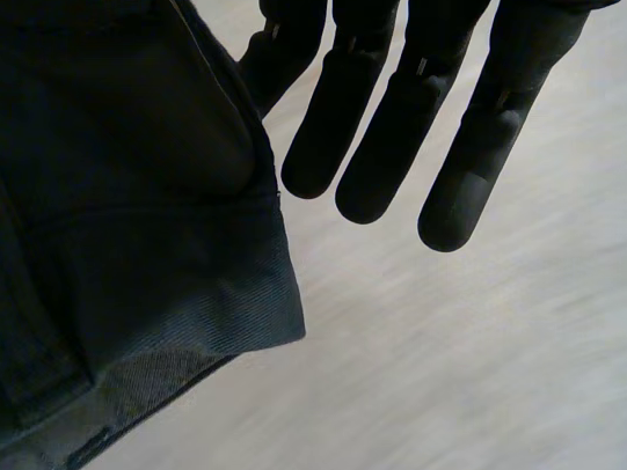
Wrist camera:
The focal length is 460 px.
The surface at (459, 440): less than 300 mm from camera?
Nope.
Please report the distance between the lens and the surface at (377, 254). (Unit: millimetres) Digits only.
529
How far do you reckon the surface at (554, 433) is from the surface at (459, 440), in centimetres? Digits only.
11.8
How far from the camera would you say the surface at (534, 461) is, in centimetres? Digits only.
54.1
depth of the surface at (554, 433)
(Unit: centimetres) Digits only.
54.5
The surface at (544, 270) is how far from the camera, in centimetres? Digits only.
55.8
